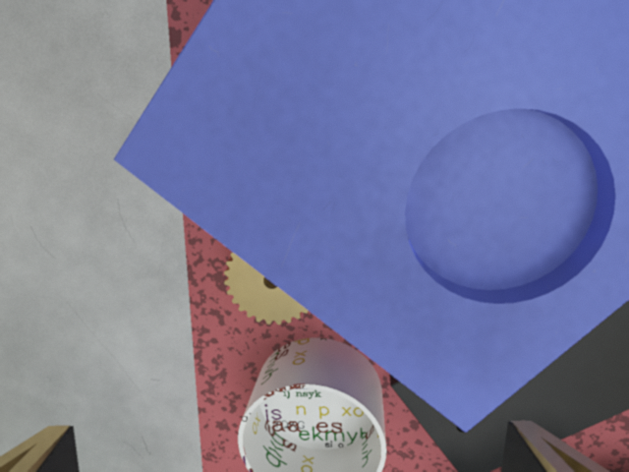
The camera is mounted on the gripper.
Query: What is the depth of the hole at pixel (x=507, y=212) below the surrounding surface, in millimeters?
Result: 9
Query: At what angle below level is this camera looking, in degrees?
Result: 71
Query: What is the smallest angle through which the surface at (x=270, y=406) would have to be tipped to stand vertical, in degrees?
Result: 90
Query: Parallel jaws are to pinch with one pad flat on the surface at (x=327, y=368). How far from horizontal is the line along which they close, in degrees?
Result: 0
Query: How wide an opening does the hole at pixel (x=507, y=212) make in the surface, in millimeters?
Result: 51
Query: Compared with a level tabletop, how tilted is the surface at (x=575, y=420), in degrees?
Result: 0
